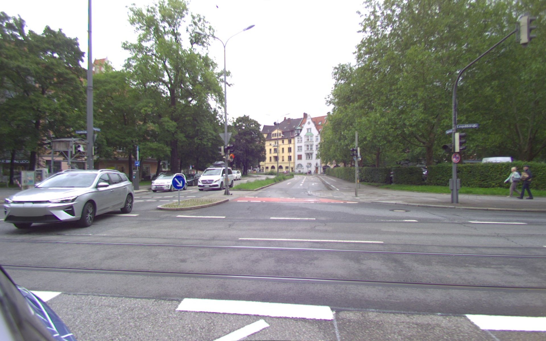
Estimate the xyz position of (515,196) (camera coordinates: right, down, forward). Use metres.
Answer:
(12.79, 1.34, 14.70)

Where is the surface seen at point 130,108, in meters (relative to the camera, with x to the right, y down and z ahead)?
(-17.36, -7.44, 35.62)

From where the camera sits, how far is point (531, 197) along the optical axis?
47.2 ft

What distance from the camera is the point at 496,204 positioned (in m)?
11.9

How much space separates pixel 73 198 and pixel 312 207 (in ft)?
27.1

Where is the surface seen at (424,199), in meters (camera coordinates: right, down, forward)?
(7.40, 1.40, 13.43)

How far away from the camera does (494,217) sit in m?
8.64

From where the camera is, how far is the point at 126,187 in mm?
10158

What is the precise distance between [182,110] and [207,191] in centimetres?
1892

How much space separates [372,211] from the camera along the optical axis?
10.2 m

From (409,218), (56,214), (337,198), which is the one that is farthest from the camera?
(337,198)

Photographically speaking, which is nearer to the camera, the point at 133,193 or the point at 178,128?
the point at 133,193

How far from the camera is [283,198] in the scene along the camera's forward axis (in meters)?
15.7

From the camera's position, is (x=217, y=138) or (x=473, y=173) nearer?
(x=473, y=173)

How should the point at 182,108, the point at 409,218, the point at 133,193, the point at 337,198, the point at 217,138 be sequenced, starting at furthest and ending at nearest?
1. the point at 217,138
2. the point at 182,108
3. the point at 337,198
4. the point at 133,193
5. the point at 409,218

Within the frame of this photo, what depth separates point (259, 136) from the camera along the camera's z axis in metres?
78.5

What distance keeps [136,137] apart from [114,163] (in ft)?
81.0

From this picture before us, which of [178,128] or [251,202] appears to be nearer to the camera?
[251,202]

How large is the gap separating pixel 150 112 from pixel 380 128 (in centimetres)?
2684

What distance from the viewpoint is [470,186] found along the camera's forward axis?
58.5ft

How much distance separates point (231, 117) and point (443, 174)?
28962 millimetres

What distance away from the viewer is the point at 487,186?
1830 centimetres

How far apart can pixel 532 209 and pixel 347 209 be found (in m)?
7.25
